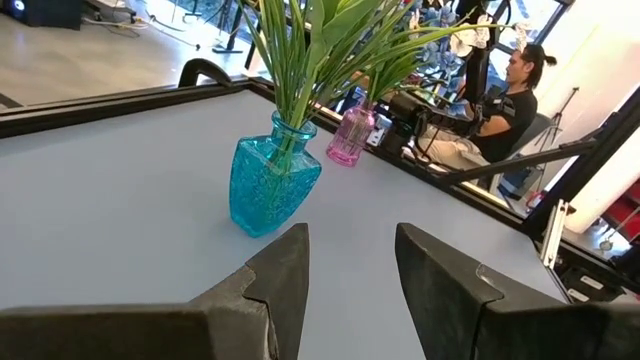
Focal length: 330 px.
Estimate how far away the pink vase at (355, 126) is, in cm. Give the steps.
True span ≈ 11.0 cm
Endpoints: (338, 162), (365, 107)
Apparent span = sqrt((365 - 338)^2 + (162 - 107)^2) = 61 px
Distance from the camera = focal length * true span / apparent span = 330 * 11.0 / 61 = 59.5 cm
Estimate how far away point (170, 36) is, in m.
3.852
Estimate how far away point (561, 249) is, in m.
0.707
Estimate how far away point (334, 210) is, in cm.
46.3
